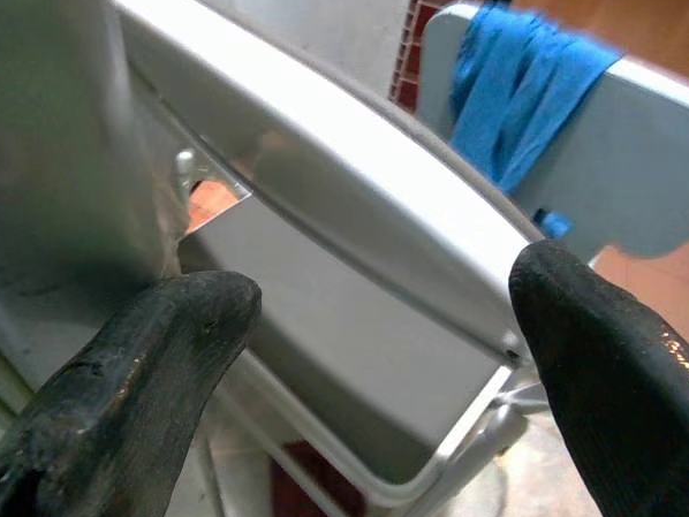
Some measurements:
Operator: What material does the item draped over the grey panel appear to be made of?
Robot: It appears to be made of a soft woven fabric.
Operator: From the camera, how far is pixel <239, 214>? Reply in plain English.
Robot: It's 54.4 centimetres away.
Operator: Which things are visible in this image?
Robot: Two dark gripper fingers, a grey tray-like structure, a blue cloth, a grey panel.
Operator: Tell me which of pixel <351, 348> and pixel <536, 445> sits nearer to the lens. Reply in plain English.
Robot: It's pixel <351, 348>.
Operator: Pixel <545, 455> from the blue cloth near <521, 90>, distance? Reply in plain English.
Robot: Close to 66.4 centimetres.
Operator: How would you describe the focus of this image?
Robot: Somewhat soft and blurry.
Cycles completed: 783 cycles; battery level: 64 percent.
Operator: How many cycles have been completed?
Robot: A total of 783 cycles have been completed.
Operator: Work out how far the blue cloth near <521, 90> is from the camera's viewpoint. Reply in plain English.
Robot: The depth is 43.0 centimetres.
